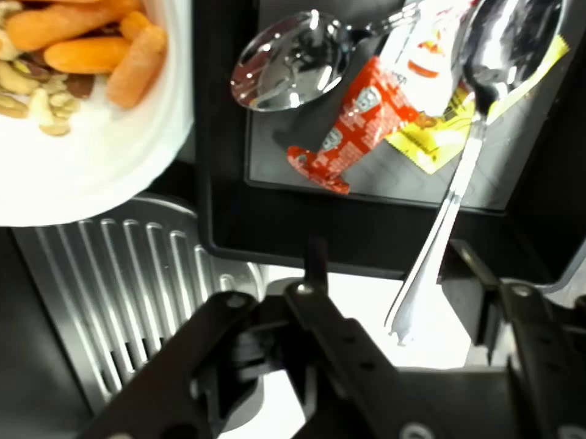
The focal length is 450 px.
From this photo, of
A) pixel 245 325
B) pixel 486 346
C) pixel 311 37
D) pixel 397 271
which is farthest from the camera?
pixel 397 271

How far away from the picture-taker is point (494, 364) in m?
0.117

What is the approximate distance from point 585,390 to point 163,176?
174 millimetres

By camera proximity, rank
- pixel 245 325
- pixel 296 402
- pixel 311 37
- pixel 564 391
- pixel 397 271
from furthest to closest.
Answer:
pixel 296 402, pixel 397 271, pixel 311 37, pixel 245 325, pixel 564 391

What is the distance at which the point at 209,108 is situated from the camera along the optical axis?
164 millimetres

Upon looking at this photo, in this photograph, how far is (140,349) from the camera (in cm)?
26.0

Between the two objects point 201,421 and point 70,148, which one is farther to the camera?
point 70,148

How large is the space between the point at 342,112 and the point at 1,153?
0.149 meters

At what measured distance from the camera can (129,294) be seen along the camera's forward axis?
23.7cm

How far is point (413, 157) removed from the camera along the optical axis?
8.24 inches

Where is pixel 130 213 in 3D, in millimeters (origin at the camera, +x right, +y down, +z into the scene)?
(-74, -3, 207)

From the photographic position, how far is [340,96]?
20.1cm

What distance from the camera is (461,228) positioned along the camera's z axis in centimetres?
22.4

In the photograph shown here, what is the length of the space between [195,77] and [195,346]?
0.097 m

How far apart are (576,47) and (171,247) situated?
0.199 metres

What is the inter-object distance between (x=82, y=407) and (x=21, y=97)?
7.83 inches

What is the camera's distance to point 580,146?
0.621ft

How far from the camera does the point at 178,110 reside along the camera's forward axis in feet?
0.559

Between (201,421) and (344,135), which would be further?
(344,135)

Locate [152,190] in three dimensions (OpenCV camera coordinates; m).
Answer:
(-0.063, -0.013, 0.203)

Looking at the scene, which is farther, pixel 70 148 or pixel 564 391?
pixel 70 148

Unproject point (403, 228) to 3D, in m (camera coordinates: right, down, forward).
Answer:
(0.054, 0.004, 0.219)

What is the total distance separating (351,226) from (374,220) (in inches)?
0.52
